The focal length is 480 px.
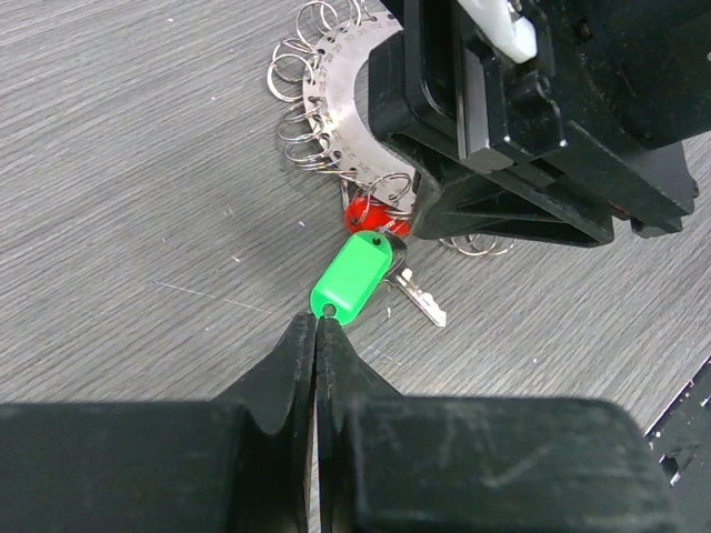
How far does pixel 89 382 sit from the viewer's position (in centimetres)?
17.2

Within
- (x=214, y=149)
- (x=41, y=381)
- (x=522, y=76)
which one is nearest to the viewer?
(x=522, y=76)

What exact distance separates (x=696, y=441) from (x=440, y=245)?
0.150 metres

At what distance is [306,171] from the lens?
230 mm

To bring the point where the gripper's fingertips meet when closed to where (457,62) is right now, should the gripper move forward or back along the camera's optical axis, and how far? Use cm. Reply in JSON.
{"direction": "back", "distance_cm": 5.2}

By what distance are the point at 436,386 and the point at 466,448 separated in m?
0.183

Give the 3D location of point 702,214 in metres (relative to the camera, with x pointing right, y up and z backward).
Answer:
(0.200, 0.030, -0.290)

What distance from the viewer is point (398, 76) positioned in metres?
0.100

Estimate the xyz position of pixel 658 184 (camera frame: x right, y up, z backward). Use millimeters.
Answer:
(69, 19, -114)

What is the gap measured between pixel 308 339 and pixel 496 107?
67mm

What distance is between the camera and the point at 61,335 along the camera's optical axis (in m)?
0.175

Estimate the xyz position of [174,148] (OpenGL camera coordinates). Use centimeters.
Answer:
(-8.4, 5.5, -21.6)

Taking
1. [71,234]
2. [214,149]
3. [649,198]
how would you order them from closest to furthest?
1. [649,198]
2. [71,234]
3. [214,149]

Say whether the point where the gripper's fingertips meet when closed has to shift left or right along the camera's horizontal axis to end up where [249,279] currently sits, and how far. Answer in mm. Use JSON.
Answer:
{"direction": "left", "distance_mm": 33}

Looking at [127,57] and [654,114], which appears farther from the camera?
[127,57]

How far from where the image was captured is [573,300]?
0.801 feet

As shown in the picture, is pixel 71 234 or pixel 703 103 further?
pixel 71 234

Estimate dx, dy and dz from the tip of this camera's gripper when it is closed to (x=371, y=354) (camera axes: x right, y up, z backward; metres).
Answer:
(0.020, -0.019, -0.057)

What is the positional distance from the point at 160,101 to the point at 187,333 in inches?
4.50

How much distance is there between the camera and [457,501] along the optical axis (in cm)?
3.0

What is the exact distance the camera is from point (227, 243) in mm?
207

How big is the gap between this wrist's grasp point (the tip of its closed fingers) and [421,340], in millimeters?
79

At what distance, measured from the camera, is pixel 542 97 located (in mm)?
86

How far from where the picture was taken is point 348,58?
0.258 meters

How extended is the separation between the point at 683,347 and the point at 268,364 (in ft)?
0.784

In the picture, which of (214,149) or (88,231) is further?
(214,149)

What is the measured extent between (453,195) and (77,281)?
14.8 cm
